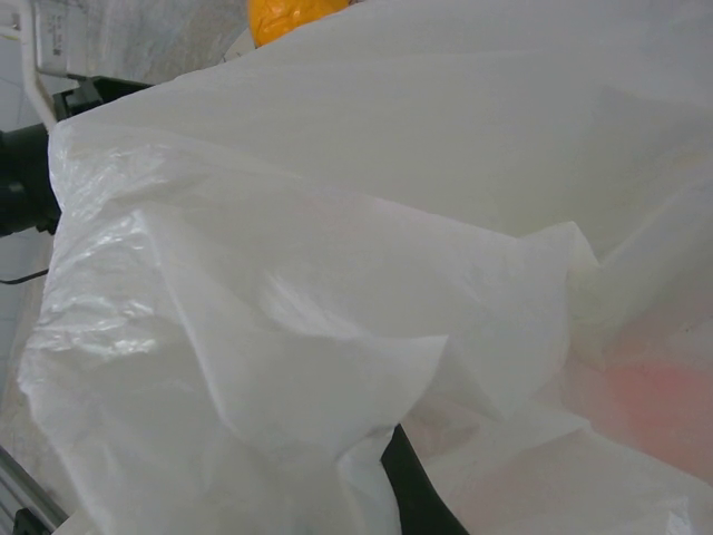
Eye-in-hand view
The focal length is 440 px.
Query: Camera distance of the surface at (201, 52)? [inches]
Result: 17.5
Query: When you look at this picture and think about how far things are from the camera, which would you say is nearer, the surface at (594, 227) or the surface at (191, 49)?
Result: surface at (594, 227)
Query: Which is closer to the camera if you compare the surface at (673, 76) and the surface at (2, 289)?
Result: surface at (673, 76)
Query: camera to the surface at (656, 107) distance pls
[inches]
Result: 7.7
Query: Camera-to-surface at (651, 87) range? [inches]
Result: 7.7
